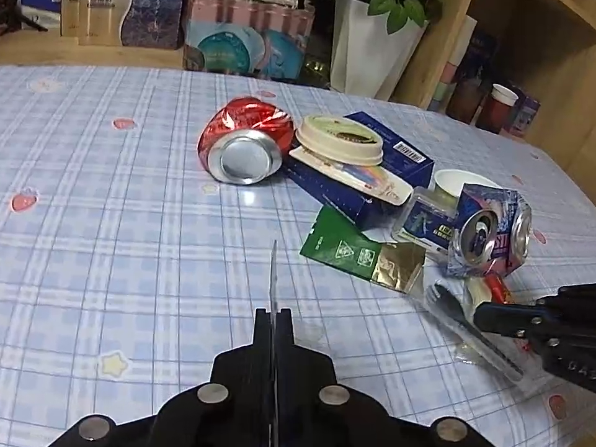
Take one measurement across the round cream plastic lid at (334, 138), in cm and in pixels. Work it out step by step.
Actual size ≈ 8.1 cm
Edges: (297, 131), (382, 148)
Apparent size = √((382 − 297)² + (148 − 131)²) = 87 px
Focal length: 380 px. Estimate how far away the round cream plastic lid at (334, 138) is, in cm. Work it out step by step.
Distance = focal length × actual size / apparent size = 380 × 8.1 / 87 = 35.4 cm
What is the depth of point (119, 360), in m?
0.212
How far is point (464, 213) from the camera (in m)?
0.287
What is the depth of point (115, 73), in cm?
50.9
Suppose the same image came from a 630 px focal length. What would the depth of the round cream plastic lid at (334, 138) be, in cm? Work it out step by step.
Distance = focal length × actual size / apparent size = 630 × 8.1 / 87 = 58.7 cm
